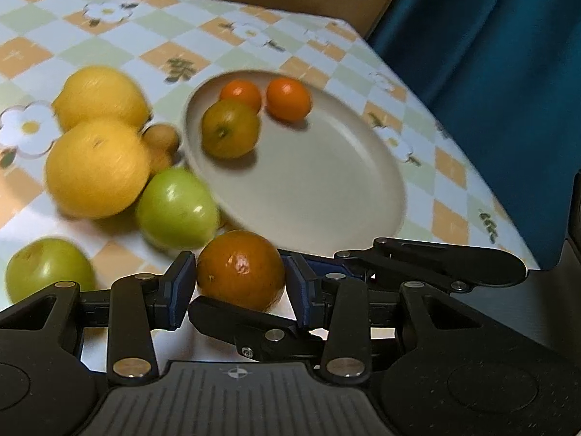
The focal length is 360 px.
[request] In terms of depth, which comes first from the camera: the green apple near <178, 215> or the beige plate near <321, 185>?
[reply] The green apple
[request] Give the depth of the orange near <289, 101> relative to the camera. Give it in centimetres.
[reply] Approx. 31.0 centimetres
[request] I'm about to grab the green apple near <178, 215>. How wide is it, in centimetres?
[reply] Approx. 4.3 centimetres
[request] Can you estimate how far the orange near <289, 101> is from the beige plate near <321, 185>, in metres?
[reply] Approx. 0.078 metres
